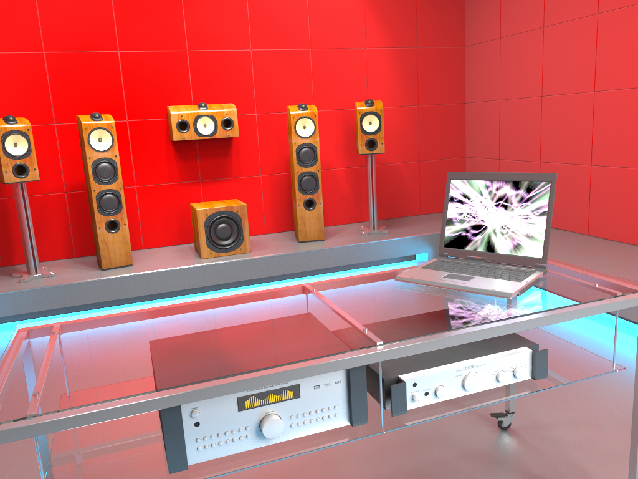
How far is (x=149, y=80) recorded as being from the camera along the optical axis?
13.7 feet

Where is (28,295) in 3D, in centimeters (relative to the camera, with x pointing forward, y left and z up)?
(342, 180, -35)

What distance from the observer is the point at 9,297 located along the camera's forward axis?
3387 mm

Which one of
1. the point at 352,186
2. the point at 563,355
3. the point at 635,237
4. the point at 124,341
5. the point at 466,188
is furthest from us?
the point at 352,186

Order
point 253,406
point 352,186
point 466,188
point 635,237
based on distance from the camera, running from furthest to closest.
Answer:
point 352,186 > point 635,237 > point 466,188 > point 253,406

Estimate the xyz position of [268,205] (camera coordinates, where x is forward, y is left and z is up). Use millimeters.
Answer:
(4671, 424, 287)

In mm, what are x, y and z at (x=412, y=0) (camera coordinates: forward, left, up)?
(4790, -808, 2072)

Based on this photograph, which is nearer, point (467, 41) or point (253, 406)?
point (253, 406)

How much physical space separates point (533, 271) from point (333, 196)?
3372 mm

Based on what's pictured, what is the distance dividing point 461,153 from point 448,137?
0.72 ft

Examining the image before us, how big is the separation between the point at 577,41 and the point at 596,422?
283 centimetres

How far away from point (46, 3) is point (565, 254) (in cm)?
390

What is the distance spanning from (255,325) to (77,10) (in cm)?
356

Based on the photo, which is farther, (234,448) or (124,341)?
(124,341)

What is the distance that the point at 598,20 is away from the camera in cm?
367

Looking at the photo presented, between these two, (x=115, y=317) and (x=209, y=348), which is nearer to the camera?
(x=209, y=348)

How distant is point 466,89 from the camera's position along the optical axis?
5.11 m

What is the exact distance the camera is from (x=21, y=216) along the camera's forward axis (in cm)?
359

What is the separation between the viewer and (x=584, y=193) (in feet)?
13.0

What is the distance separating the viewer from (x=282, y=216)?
4.73 meters

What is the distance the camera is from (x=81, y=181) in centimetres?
414

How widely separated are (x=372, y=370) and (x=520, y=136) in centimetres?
371

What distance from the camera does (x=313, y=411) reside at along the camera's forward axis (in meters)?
1.19
